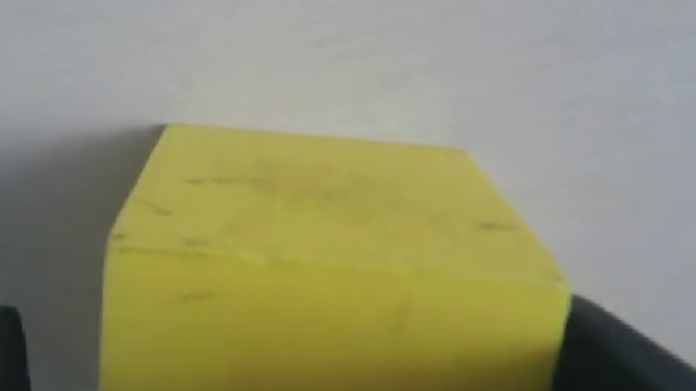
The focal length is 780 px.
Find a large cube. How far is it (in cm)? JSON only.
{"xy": [332, 318], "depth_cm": 10.2}
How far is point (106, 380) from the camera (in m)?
0.10
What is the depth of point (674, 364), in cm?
9.5
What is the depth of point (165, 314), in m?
0.10
